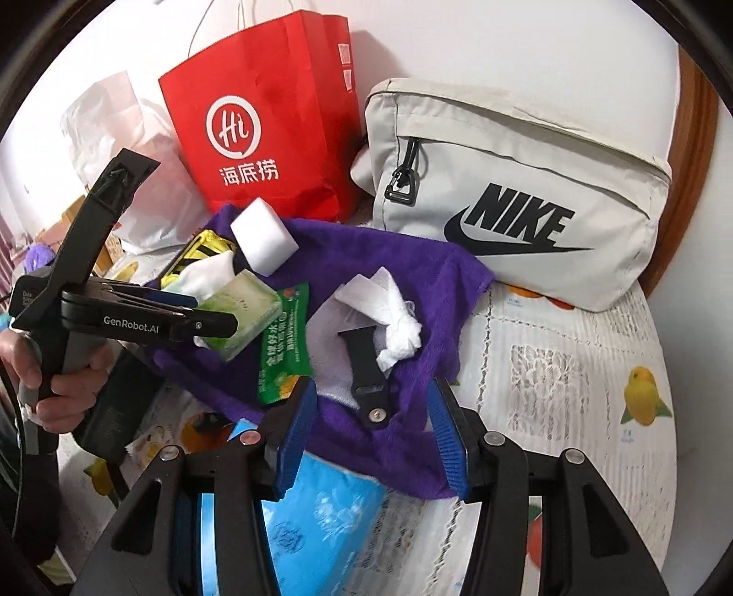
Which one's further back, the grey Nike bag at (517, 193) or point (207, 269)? point (207, 269)
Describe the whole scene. A table with a fruit-patterned cover holds a purple cloth with several small items on it, including a white block, a pale green block, a green packet and a black strap. Behind them stand a red paper bag, a white bag and a pale Nike bag against a white wall. A hand on the left holds a black gripper marked GenRobot.AI, and another pair of dark jaws with blue pads reaches in from the bottom.
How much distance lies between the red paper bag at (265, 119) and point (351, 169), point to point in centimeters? ~11.6cm
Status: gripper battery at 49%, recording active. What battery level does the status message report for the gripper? The gripper battery is reported at 49%.
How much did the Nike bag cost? The photo can't show that.
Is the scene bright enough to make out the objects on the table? Yes, it is brightly lit and the objects are easy to see.
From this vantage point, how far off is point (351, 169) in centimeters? ~29.6cm
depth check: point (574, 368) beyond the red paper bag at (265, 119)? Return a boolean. false
